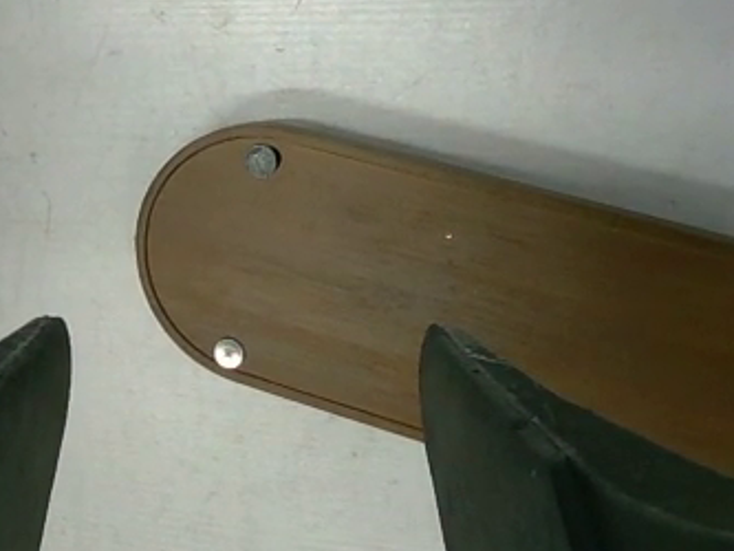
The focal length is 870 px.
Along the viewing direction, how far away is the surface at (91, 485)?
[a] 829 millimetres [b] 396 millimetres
b
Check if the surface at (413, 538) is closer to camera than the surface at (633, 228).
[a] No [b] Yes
a
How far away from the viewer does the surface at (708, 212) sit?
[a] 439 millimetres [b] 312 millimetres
b
